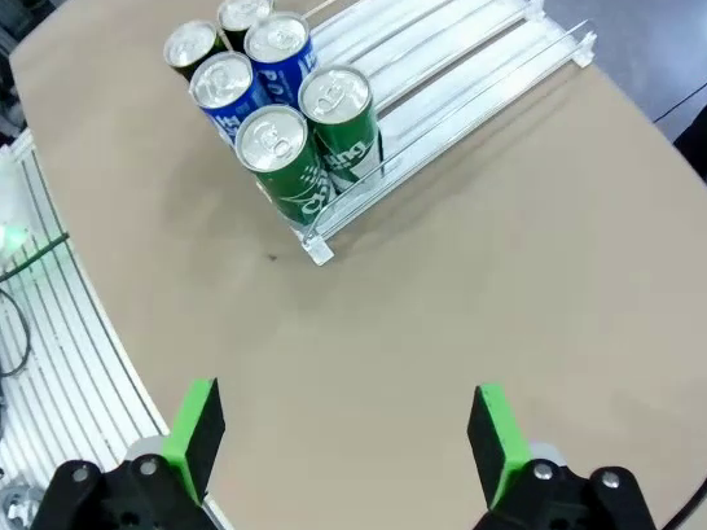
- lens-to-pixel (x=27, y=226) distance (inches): 25.8
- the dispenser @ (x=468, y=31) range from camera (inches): 18.3
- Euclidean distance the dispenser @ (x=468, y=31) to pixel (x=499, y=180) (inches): 7.2
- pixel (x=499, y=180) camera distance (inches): 16.9
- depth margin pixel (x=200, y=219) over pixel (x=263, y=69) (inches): 5.0
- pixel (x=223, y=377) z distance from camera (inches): 16.7
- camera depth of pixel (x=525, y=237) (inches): 16.3
